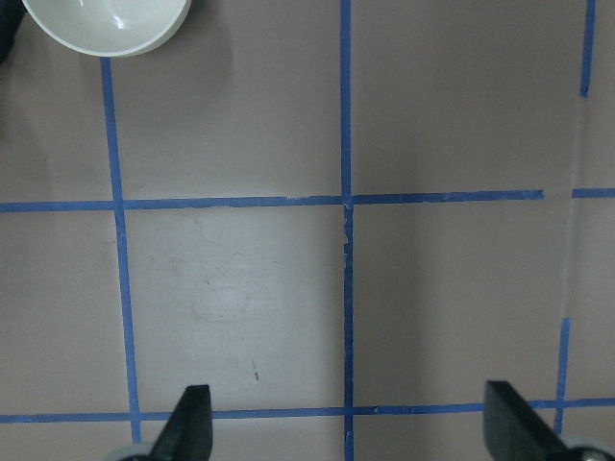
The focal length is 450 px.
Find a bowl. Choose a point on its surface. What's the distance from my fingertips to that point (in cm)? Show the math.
Where the fingertips would meet: at (344, 392), depth ≈ 16.0 cm
Bowl: at (97, 28), depth ≈ 42.7 cm
Ahead = object depth - fingertip depth = 42.7 - 16.0 = 26.7 cm
Right of the fingertips ≈ -21.6 cm
Down from the fingertips ≈ -25.4 cm
Distance = √(ahead² + right² + down²) = √(26.7² + (-21.6)² + (-25.4)²) = 42.7 cm
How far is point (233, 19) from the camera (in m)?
0.438
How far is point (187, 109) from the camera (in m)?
0.450
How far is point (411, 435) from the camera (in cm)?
50.8
